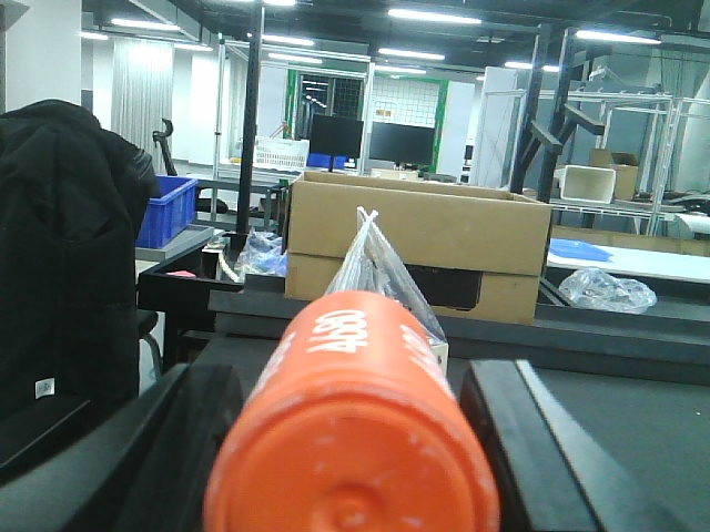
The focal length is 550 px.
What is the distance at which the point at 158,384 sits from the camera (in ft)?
0.318

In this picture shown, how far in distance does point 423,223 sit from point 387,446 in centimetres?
87.4

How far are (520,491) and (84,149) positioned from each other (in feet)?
3.522

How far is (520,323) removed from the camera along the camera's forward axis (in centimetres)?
99.1

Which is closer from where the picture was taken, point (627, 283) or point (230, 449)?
point (230, 449)

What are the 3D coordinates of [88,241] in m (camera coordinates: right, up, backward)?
(-0.449, 0.002, -0.982)

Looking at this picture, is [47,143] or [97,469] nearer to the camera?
[97,469]

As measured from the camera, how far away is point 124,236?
40.45 inches

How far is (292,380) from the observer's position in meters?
0.087

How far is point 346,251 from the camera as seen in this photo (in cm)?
94.4

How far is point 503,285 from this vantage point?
0.978 meters

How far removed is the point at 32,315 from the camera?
944 millimetres

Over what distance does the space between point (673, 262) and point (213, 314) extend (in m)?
1.856

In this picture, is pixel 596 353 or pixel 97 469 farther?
pixel 596 353

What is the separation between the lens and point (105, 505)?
6.7cm

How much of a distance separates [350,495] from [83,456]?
0.037 metres

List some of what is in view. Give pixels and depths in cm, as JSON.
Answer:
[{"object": "black jacket", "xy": [61, 254], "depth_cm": 95.8}, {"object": "cardboard box", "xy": [444, 236], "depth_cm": 94.6}, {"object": "plastic bag", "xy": [378, 273], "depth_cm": 79.3}, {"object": "orange cylinder", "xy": [356, 444], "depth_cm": 7.9}]

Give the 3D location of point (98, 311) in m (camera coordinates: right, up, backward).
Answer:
(-0.438, -0.127, -0.998)
